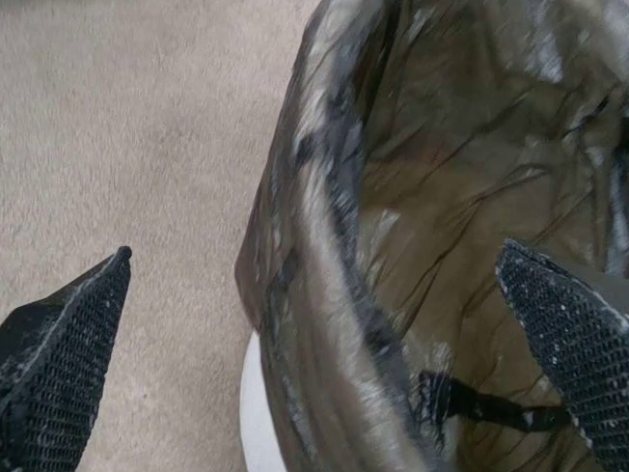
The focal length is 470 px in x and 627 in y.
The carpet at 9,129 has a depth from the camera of 40.0 centimetres.
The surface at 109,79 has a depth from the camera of 45.4 centimetres.
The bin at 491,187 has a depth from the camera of 34.7 centimetres.
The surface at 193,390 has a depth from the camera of 37.0 centimetres.
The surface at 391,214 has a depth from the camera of 38.9 centimetres.
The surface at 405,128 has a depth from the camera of 32.7 centimetres.
